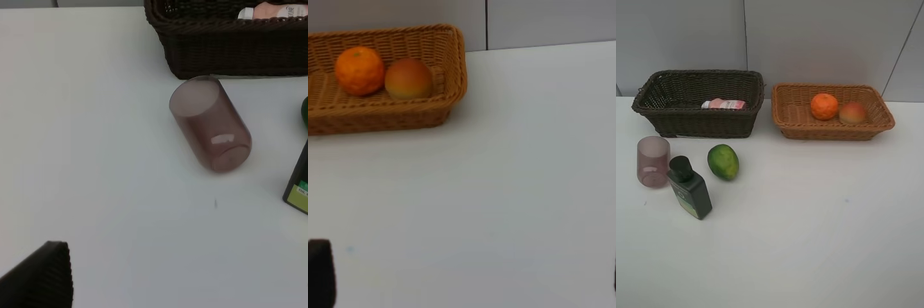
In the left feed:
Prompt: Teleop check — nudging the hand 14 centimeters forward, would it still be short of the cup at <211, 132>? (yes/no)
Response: Yes

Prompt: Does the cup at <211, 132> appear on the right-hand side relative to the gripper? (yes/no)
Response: Yes

